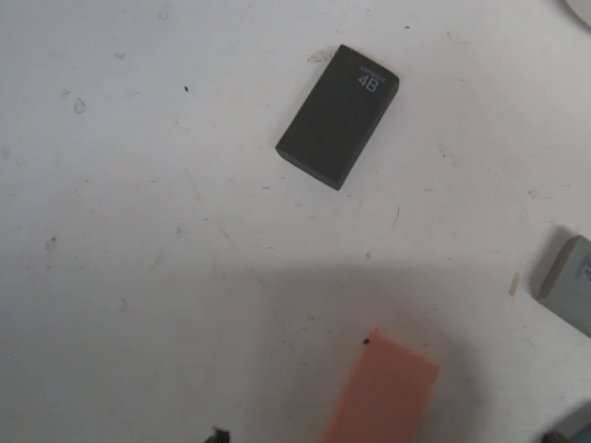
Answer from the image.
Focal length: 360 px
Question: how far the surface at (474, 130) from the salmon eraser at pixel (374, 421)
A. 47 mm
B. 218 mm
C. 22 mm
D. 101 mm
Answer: D

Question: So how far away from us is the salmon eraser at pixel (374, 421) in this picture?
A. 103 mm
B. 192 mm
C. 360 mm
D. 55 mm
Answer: A

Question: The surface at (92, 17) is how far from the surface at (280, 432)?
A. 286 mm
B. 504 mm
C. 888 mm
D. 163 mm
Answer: D

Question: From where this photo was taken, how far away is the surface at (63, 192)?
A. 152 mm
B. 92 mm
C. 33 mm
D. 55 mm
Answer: A

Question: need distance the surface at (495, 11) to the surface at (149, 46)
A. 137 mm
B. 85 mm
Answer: A

